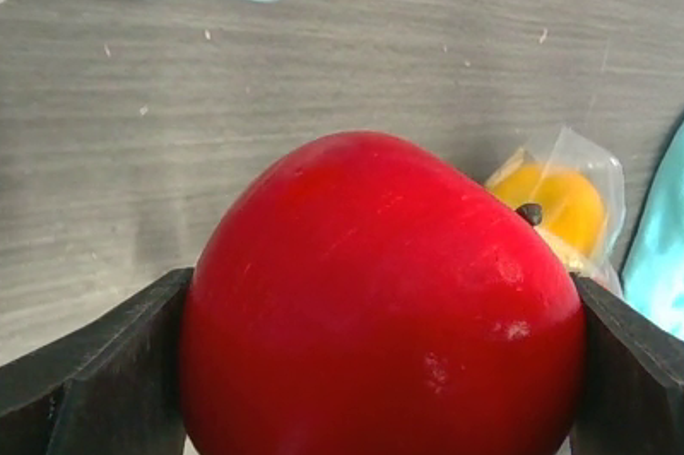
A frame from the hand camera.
<question>Report the depth value at the orange fruit. Answer in cm. Number only.</question>
<answer>35.2</answer>
<question>length the orange fruit please
Answer in cm. Number only.</question>
<answer>5.8</answer>
